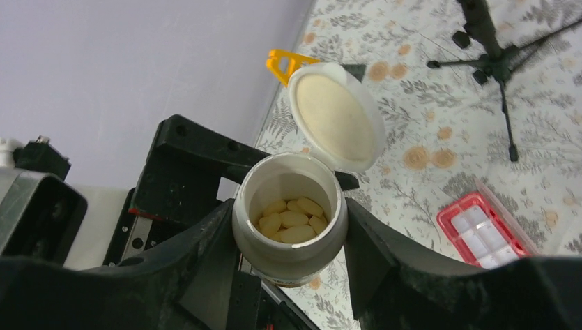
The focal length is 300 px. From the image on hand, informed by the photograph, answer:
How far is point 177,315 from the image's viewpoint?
6.9cm

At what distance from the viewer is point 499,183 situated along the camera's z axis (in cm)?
38.7

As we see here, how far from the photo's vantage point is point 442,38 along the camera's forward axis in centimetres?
48.0

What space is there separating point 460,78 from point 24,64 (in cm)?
69.6

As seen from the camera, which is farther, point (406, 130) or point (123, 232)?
point (406, 130)

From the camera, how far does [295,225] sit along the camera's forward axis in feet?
0.438

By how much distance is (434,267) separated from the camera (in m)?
0.066

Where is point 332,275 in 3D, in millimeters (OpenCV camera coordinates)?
(72, 196, 529)

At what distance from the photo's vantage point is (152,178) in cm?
17.5

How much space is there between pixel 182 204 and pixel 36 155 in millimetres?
74

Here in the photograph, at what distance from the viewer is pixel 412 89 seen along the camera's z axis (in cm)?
49.7

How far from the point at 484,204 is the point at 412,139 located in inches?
5.74

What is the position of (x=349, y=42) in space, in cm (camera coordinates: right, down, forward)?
(11.9, -24.9, 61.3)

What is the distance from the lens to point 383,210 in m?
0.488

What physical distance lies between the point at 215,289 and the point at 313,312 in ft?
1.634

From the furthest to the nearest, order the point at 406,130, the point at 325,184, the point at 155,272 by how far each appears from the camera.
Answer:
1. the point at 406,130
2. the point at 325,184
3. the point at 155,272

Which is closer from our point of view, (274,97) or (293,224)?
(293,224)

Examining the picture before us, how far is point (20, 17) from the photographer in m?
0.476

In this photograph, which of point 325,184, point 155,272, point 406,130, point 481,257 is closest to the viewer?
point 155,272

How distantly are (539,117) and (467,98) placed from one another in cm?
9.1

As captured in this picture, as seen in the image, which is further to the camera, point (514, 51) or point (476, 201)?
point (476, 201)

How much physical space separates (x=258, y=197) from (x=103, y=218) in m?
0.097

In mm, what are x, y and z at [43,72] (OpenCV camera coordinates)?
(-424, -158, 514)
